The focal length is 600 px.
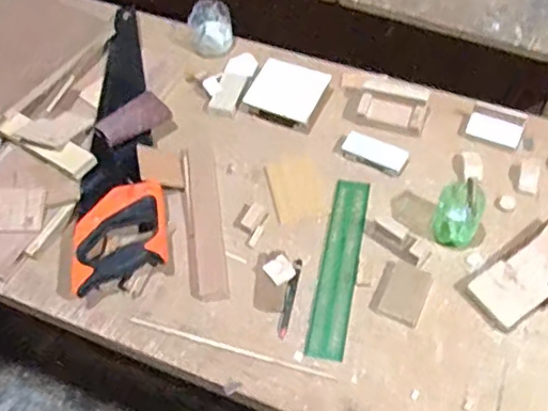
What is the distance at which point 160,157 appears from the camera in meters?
0.84

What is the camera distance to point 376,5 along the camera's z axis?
3.280 feet

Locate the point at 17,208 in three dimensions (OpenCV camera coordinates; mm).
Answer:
(-331, 4, 796)

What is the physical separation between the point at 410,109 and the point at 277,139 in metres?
0.20

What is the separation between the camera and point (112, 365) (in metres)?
1.48

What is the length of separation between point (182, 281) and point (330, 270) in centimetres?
18.7

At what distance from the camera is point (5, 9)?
3.231ft

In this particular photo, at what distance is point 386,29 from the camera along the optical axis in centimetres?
100.6

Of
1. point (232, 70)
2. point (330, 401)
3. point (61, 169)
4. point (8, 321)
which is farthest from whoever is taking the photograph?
point (8, 321)

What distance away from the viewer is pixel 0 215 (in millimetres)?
792

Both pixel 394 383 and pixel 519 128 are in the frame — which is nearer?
pixel 394 383

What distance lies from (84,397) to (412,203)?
1021 mm

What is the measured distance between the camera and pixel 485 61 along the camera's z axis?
979 millimetres

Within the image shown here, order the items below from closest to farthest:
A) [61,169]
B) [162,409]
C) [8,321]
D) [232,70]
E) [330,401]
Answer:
[330,401] → [61,169] → [232,70] → [162,409] → [8,321]

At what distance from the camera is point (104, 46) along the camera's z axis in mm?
964

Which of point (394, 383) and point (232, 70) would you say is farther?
point (232, 70)

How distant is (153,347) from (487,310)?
0.40 m

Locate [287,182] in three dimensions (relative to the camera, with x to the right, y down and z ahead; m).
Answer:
(0.020, -0.033, 0.835)

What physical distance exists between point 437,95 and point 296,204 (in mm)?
266

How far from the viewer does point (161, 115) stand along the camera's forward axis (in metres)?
0.87

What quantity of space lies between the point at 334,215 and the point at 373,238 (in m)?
0.06

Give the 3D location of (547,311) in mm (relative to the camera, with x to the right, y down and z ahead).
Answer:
(328, 127, 704)

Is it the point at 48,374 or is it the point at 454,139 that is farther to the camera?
the point at 48,374
